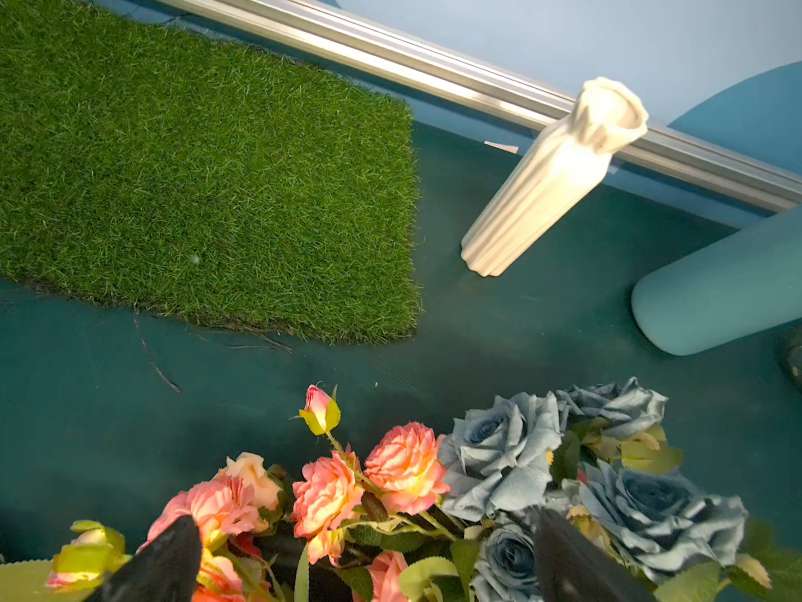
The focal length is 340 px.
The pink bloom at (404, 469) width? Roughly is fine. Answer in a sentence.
The pink bloom at (404, 469) measures 0.06 meters across.

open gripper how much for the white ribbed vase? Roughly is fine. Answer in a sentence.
A gripper closing on the white ribbed vase needs an opening of about 0.05 meters.

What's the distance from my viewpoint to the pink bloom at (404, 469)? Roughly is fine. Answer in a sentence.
The scene depth at the pink bloom at (404, 469) is 0.24 meters.

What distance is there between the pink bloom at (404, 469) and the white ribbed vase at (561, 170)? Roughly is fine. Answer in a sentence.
The 3D distance between the pink bloom at (404, 469) and the white ribbed vase at (561, 170) comes to 0.23 meters.

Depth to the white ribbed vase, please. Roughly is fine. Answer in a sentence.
Measured from the camera, the white ribbed vase is 0.24 meters away.

